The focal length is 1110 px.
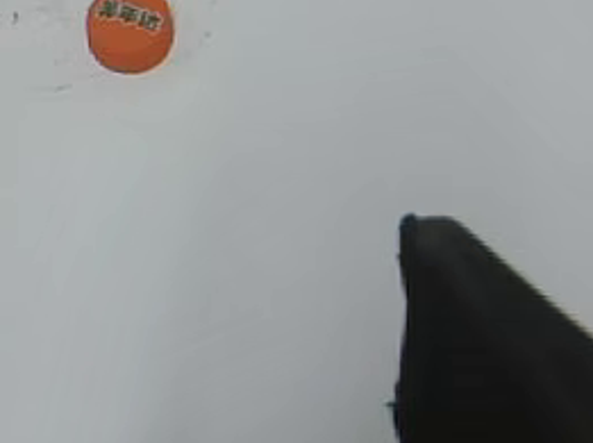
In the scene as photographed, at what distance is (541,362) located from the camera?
9.3cm

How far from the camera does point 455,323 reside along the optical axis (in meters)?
0.101

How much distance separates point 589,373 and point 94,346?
0.246 metres

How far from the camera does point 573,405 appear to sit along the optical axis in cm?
8.7

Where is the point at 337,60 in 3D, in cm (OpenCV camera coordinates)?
(1.4, -5.3, 36.8)

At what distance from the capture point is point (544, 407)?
0.283 feet

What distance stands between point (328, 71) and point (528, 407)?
0.937 feet

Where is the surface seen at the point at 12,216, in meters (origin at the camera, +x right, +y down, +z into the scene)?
(-0.086, -0.001, 0.336)

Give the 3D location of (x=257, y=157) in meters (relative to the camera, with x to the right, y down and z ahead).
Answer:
(-0.012, -0.020, 0.351)

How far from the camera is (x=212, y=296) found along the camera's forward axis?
332mm

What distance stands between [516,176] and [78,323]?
0.141 m

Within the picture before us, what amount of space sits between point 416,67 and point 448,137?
0.089 ft

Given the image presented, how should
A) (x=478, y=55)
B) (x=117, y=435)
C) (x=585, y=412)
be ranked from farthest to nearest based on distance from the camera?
(x=478, y=55) > (x=117, y=435) > (x=585, y=412)

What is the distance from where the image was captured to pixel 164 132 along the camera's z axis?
352mm

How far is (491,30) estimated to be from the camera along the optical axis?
37.7 centimetres

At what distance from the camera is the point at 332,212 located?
346 mm

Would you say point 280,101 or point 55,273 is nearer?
point 55,273

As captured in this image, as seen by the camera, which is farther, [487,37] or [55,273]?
[487,37]

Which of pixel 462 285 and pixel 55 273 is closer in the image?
pixel 462 285

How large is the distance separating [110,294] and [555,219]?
0.136m

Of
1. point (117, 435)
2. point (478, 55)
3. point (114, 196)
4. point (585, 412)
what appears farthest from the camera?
point (478, 55)

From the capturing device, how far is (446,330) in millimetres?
103

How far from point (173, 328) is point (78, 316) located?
0.028 m
